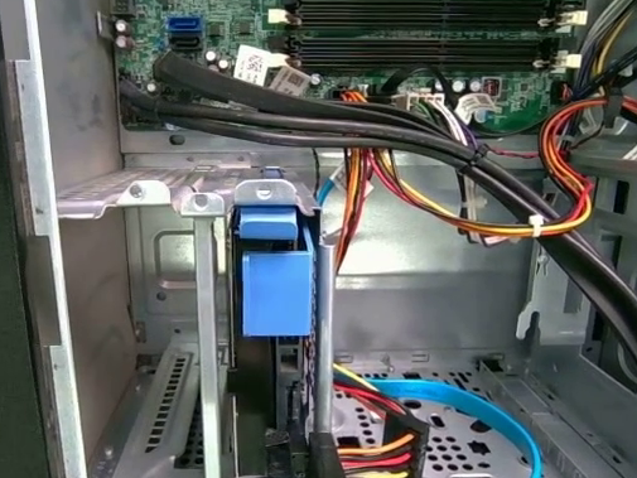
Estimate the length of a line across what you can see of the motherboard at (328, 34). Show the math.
Real span: about 23.4 cm
Opposite edges: (120, 34), (570, 34)
Span in the image = 570 - 120 = 450 px
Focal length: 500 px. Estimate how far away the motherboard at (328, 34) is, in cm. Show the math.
Depth = focal length * real span / span in the image = 500 * 23.4 / 450 = 26.0 cm
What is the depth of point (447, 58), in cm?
26.4
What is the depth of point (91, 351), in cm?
22.8
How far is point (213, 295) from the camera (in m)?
0.154
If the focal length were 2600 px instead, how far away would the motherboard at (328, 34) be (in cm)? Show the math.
Depth = focal length * real span / span in the image = 2600 * 23.4 / 450 = 135.2 cm
